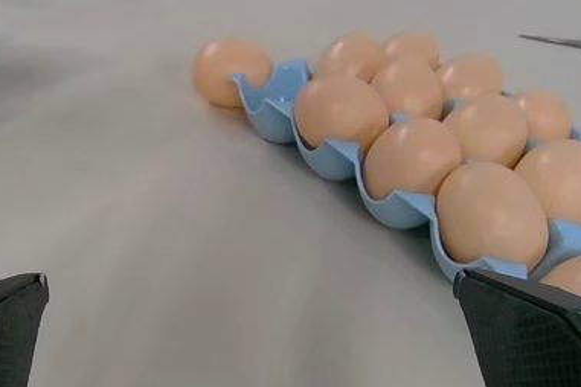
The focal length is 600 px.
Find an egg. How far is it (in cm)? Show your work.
Location: (488, 212)
Endpoints: (436, 208), (546, 220)
Size in pixels = √((546 - 436)² + (220 - 208)²) = 111 px
True size ≈ 4.5 cm
Depth = focal length · true size / size in pixels = 600 · 4.5 / 111 = 24.3 cm
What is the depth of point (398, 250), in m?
0.286
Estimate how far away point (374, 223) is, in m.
0.303
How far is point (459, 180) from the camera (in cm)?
26.2
